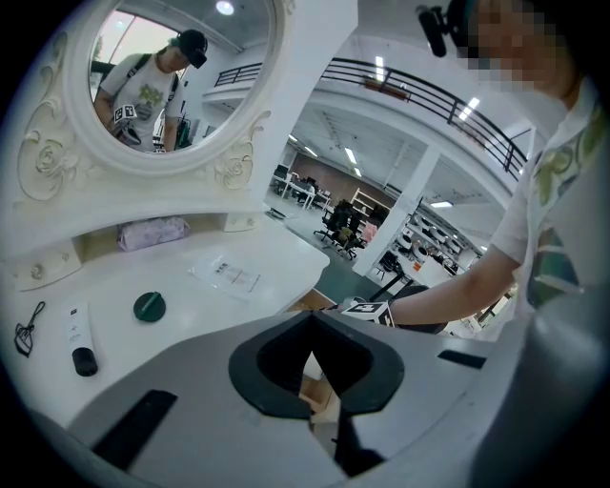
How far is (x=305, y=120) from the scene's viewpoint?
3162 millimetres

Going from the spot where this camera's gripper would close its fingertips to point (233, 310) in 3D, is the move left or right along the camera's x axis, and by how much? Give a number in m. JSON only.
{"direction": "left", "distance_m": 0.145}

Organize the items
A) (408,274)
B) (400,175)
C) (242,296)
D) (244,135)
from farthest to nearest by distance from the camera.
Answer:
(400,175) → (408,274) → (244,135) → (242,296)

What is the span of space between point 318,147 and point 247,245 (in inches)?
178.19

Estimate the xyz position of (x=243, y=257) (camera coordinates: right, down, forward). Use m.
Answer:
(-0.173, 0.040, 0.367)

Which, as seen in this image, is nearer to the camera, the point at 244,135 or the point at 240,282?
the point at 240,282

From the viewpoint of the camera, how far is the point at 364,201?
4.054 meters

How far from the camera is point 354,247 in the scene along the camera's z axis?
10.900 ft

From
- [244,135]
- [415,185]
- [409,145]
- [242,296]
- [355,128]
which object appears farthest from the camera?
[355,128]

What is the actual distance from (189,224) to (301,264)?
38.0 cm

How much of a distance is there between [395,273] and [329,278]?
1.172m

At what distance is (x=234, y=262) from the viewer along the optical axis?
0.336 meters

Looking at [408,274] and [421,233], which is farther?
[421,233]

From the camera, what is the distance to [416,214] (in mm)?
1993

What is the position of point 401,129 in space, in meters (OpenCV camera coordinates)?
(1.424, -1.728, 1.608)

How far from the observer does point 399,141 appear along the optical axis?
218.2 centimetres

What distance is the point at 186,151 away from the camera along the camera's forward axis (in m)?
0.273

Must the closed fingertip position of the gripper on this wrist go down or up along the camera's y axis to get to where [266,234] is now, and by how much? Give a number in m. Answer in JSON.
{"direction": "up", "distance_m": 0.083}

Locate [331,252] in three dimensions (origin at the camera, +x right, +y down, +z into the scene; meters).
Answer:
(0.514, 0.204, 3.121)

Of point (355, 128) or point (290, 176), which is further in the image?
point (290, 176)

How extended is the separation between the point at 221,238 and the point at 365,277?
262.3 centimetres

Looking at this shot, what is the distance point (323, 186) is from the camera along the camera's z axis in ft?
13.876

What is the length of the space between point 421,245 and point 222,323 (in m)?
2.733

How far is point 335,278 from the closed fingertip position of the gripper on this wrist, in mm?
2138

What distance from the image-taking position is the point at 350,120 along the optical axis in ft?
7.812

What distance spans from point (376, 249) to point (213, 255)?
2.359 metres

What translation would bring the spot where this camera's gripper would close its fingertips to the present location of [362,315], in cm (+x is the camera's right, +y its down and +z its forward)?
(7.5, 5.8, 8.7)
